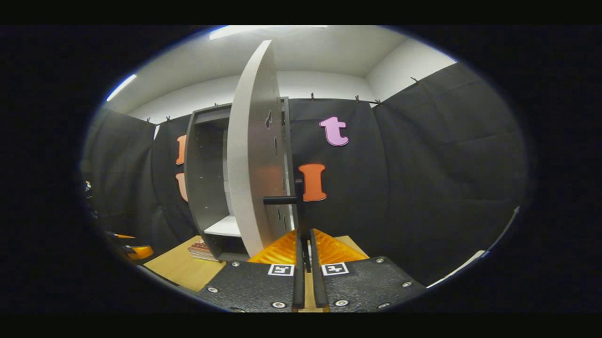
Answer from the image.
Q1. Depth reading at the surface at <398, 96>? Tell me briefly.
A1. 73.6cm or so.

Q2. Please report the distance between the lens and the surface at <299, 137>. Answer in a sentence.
A2. That's 96.6cm.

Q3. What is the depth value of the surface at <228, 201>? Tell me briefly.
A3. Approximately 77.9cm.

Q4. What's the range from the camera to the surface at <345, 104>? Tell me briefly.
A4. About 96.0cm from the camera.

Q5. What distance is the surface at <208, 211> from the camera at? Answer in a sentence.
A5. The surface at <208, 211> sits about 54.8cm away.

Q6. How far is the surface at <277, 246> from where the picture was taken? Answer in a sentence.
A6. I'd say 10.7cm.

